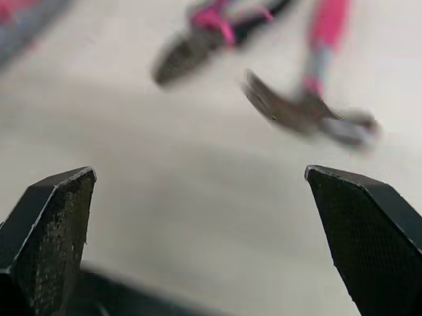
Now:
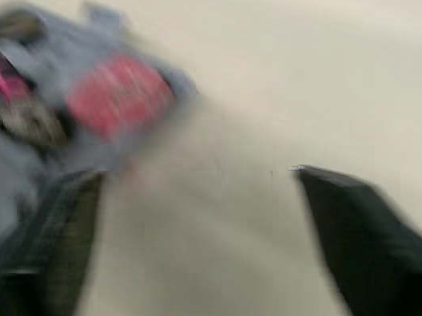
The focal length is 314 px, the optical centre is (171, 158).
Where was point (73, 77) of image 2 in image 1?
out of view
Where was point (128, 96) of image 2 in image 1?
out of view
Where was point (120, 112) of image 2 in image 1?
out of view
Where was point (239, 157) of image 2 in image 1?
[117, 18]
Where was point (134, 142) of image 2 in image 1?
[32, 17]
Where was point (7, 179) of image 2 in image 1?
out of view
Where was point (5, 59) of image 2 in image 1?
out of view
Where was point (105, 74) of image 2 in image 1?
out of view
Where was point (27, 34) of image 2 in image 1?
out of view
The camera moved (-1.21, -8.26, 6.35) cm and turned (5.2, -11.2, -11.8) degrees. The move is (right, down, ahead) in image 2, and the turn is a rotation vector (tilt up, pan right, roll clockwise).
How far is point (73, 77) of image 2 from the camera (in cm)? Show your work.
Same point in image 1: out of view, so can't triangulate
Depth ≈ 21.0 cm
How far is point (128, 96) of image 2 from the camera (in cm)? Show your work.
Same point in image 1: out of view, so can't triangulate
Depth ≈ 19.3 cm
